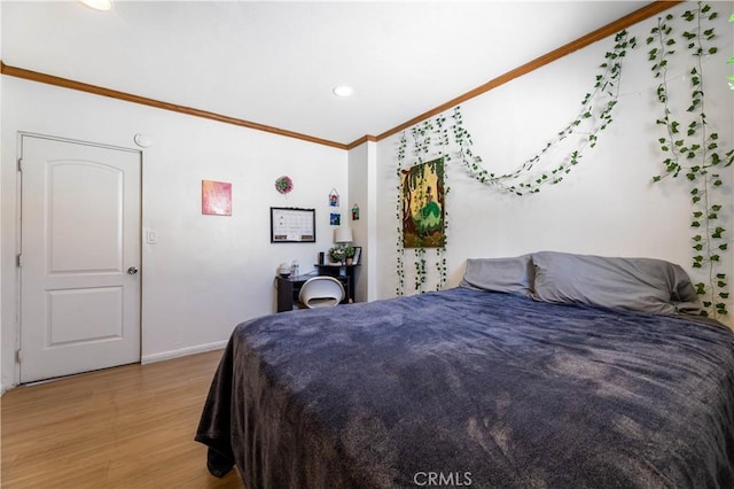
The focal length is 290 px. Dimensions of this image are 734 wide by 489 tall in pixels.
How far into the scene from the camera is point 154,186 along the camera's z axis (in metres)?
2.89

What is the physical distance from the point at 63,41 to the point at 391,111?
2.64m

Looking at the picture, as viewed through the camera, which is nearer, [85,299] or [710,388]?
[710,388]

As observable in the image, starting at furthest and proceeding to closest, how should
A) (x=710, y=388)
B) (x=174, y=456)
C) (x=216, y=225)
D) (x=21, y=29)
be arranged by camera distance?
(x=216, y=225) > (x=21, y=29) > (x=174, y=456) > (x=710, y=388)

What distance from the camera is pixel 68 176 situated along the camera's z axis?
101 inches

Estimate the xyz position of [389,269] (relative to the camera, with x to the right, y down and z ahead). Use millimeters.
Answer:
(282, 311, 3654)

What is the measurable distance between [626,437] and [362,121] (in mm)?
3370

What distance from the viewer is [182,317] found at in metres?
3.03

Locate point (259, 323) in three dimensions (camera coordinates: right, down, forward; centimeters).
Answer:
(-54, 39, 146)

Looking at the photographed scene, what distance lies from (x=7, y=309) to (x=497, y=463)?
11.8 ft

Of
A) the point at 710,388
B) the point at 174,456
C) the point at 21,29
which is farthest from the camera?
the point at 21,29

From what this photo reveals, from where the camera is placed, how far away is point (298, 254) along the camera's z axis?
3766mm

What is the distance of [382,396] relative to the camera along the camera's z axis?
2.46 feet

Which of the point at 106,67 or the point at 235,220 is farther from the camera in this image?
the point at 235,220

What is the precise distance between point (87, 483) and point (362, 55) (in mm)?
3038

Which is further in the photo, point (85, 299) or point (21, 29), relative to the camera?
point (85, 299)

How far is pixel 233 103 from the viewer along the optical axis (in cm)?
294

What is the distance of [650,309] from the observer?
1.50m

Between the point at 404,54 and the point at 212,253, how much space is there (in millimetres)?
2704

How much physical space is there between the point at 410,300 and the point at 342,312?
0.60m

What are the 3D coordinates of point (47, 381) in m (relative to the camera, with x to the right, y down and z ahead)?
(-2.72, 1.17, 2.46)

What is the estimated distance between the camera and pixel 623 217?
1.85 metres

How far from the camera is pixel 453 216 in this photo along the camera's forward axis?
2887 mm
